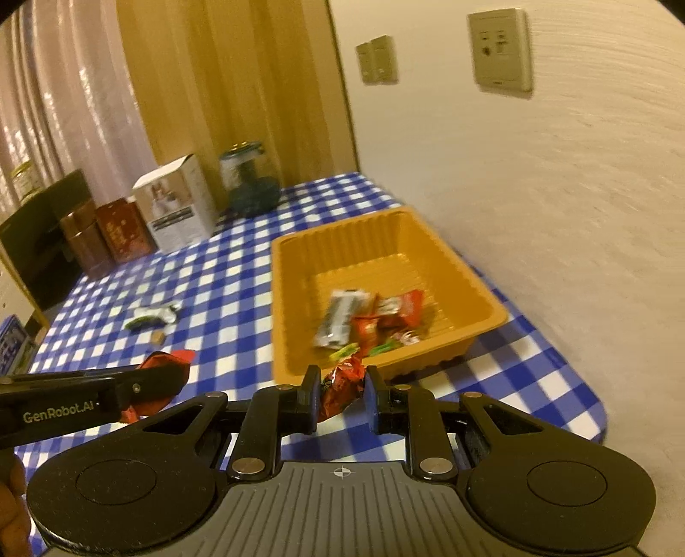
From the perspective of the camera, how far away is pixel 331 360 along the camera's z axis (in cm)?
34.5

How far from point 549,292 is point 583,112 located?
188 mm

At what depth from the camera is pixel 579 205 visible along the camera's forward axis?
0.213 metres

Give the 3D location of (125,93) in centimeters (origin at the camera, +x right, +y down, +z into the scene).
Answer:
(-106.3, -100.8, 108.4)

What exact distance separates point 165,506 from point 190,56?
836mm

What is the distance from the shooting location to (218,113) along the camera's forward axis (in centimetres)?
63.9

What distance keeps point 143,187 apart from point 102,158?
1150mm

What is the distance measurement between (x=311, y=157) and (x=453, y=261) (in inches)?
22.70

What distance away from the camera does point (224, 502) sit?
46 mm

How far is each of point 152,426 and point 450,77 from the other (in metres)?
0.433

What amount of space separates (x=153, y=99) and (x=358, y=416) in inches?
31.29

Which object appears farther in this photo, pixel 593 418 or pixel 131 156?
pixel 131 156

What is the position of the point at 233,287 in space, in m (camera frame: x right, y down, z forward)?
(-0.172, -0.015, 0.502)

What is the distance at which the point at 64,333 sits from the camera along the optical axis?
501 mm

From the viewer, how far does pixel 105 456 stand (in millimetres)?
49

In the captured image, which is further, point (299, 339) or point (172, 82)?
point (172, 82)

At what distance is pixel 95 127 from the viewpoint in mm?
1111

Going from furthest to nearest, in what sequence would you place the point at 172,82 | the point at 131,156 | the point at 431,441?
1. the point at 131,156
2. the point at 172,82
3. the point at 431,441

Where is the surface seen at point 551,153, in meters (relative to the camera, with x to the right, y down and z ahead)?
(0.191, -0.129, 0.223)

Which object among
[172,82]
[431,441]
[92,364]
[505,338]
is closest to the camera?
[431,441]

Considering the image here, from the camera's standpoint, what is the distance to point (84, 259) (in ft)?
2.037

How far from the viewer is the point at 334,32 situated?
1.925ft

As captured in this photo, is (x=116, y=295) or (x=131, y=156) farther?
(x=131, y=156)
